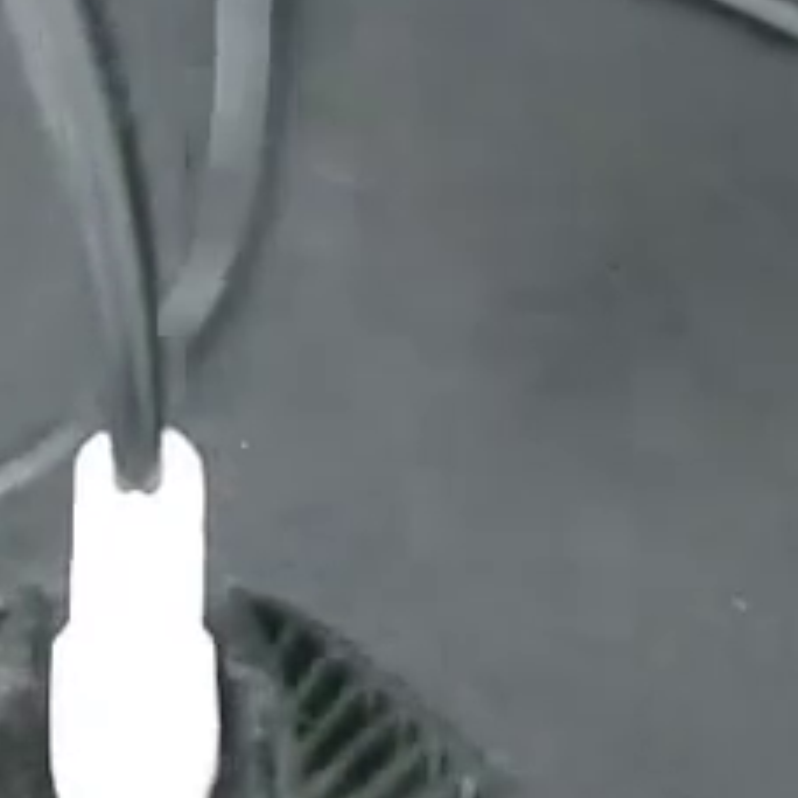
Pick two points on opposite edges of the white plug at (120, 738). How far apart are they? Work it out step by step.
True size: about 1.3 cm
Edges: (47, 738), (222, 738)
Size in the image = 222 - 47 = 175 px
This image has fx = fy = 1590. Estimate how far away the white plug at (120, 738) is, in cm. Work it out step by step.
Depth = focal length * true size / size in the image = 1590 * 1.3 / 175 = 11.8 cm
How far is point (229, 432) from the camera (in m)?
0.198
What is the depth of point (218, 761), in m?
0.118
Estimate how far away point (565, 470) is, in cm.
19.8
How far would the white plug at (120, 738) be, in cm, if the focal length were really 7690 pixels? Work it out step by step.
Depth = focal length * true size / size in the image = 7690 * 1.3 / 175 = 57.1 cm
